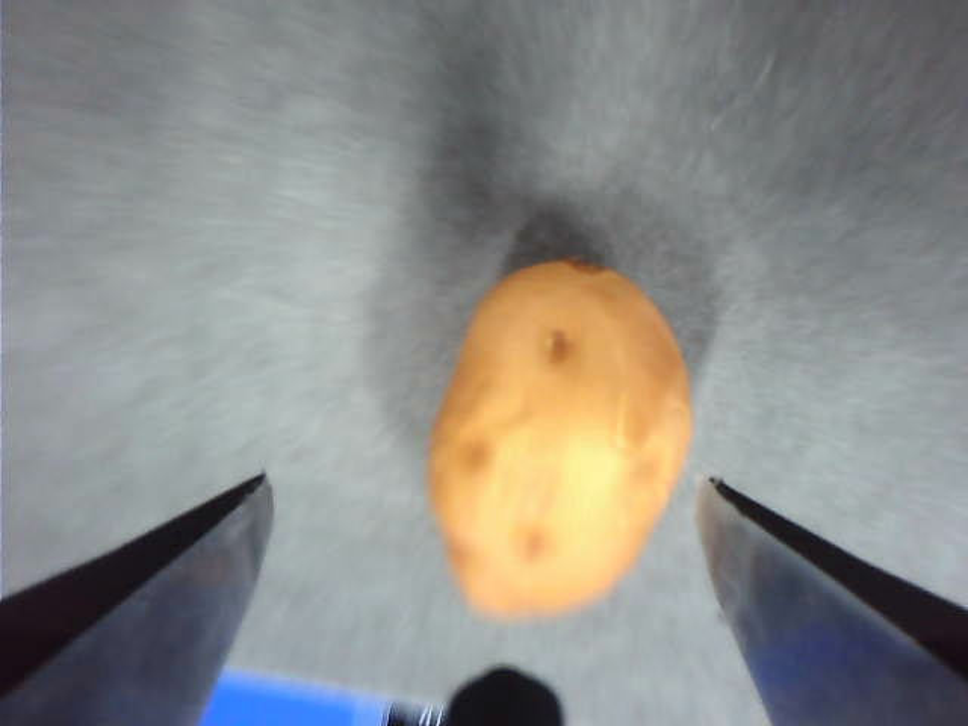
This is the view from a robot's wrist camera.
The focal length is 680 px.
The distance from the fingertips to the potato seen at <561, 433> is 2.9 cm.
